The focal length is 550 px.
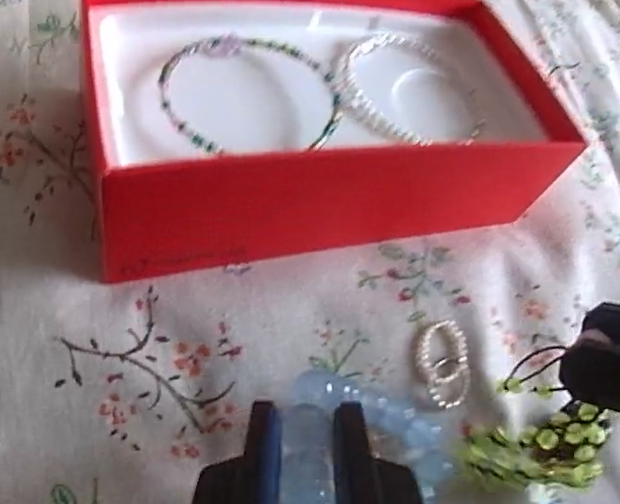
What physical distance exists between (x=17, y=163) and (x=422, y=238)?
6.19 inches

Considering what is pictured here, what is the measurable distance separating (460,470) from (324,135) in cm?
11.9

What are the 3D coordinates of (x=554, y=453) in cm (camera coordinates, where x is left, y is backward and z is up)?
(-8.6, -16.8, -6.9)

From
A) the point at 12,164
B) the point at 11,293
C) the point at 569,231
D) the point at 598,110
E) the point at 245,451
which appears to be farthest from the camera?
the point at 598,110

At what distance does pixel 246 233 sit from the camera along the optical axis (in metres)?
0.17

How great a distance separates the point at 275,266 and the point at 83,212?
0.07 metres

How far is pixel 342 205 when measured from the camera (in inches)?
6.80

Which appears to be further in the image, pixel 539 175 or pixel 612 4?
pixel 612 4

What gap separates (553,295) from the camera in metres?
0.21

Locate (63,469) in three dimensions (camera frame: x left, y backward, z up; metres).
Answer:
(0.069, -0.132, -0.060)

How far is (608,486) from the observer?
0.583 feet

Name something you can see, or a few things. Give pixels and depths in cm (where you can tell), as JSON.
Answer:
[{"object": "pale blue bead bracelet", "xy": [397, 432]}, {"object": "dark seed-bead bracelet", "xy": [238, 91]}, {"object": "pearl bracelet", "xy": [406, 91]}, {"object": "open red box", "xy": [326, 197], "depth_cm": 16.6}]

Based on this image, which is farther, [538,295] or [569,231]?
[569,231]

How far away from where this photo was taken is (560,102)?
0.661ft

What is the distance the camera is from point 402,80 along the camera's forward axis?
0.21m

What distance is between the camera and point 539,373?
192mm

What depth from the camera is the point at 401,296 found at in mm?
192

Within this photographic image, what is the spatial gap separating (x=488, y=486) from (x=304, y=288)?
9.3cm
